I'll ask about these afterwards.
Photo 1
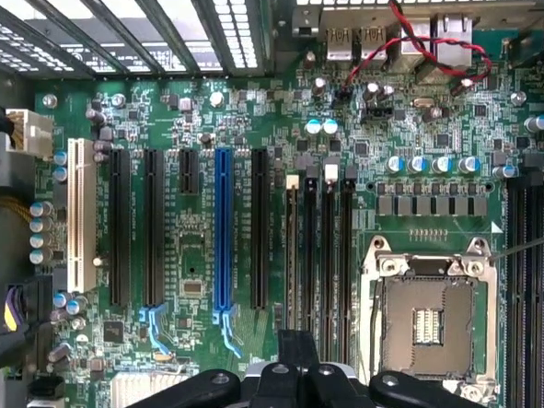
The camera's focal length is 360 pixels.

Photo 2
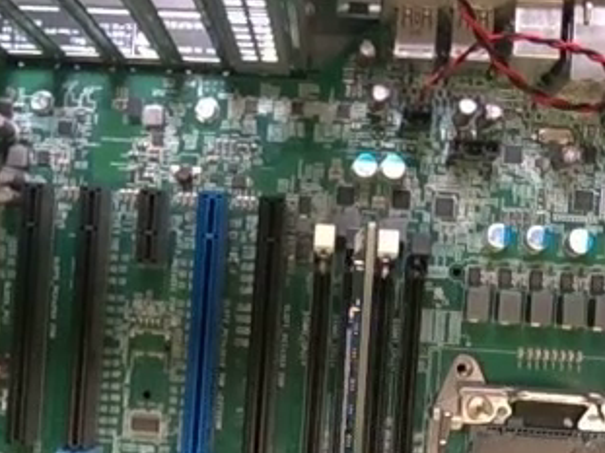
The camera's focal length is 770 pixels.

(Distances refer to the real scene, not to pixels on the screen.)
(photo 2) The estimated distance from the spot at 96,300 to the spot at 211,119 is 0.074 m.
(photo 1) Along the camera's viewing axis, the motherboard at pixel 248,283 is 0.212 m out.
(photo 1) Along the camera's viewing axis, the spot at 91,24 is 0.151 m out.
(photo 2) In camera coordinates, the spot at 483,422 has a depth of 0.253 m.
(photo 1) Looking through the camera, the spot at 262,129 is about 0.211 m away.
